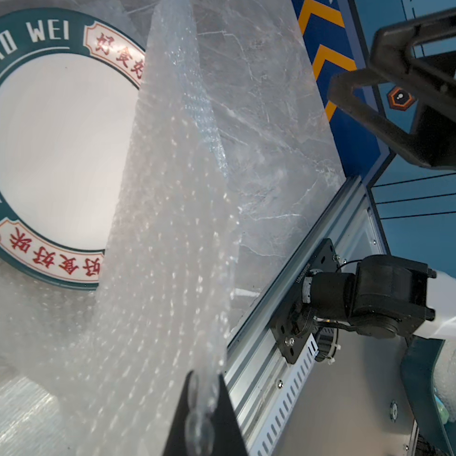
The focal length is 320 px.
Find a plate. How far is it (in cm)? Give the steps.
Position in the image: (39, 87)
Edge pixels: (5, 260), (56, 8)
Size in pixels = √((56 - 5)² + (260 - 8)²) = 257 px
Real size ≈ 18.0 cm
Distance from the camera = focal length · real size / size in pixels = 320 · 18.0 / 257 = 22.4 cm
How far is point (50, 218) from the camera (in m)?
0.237
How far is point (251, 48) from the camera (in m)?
0.443
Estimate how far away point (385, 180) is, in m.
0.637
